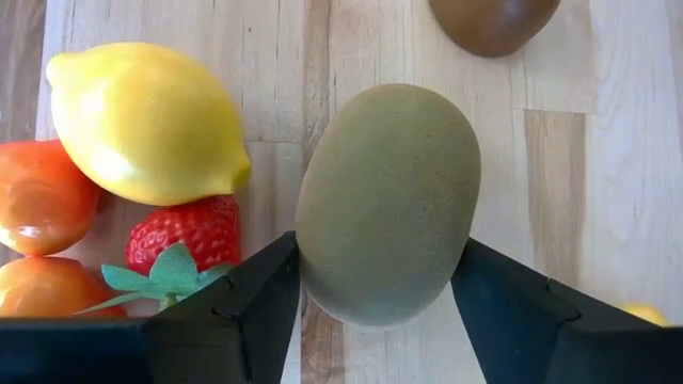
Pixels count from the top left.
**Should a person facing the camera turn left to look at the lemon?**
no

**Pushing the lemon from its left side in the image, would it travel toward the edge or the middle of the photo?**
the middle

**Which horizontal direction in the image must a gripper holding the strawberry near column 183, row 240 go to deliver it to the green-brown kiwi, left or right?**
right

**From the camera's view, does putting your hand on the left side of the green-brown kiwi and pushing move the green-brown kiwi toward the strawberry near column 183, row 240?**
no

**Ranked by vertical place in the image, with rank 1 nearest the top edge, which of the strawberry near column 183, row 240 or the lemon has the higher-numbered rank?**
the strawberry

